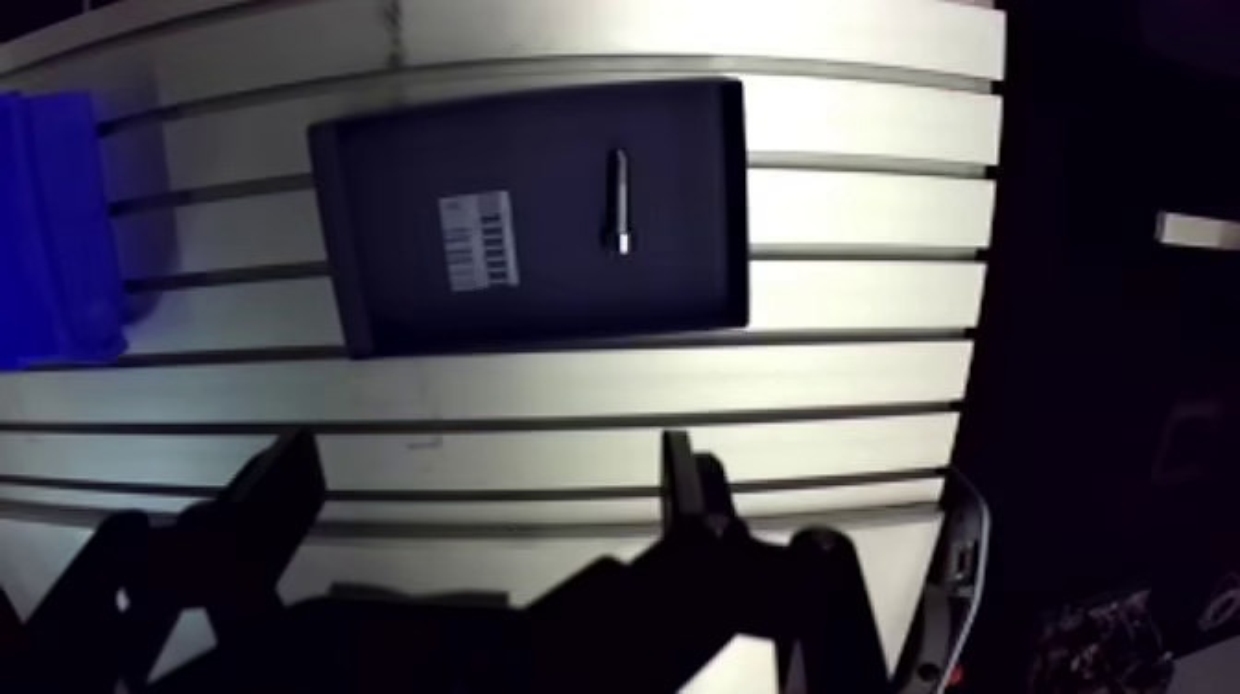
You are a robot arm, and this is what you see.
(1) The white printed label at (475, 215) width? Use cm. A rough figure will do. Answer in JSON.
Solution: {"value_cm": 4}
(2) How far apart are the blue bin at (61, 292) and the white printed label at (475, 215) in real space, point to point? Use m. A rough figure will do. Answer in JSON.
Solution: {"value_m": 0.24}
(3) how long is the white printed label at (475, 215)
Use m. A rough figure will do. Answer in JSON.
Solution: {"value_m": 0.05}
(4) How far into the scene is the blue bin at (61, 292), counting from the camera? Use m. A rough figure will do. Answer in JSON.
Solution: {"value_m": 0.30}
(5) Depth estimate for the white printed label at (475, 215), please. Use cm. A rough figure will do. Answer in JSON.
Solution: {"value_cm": 35}
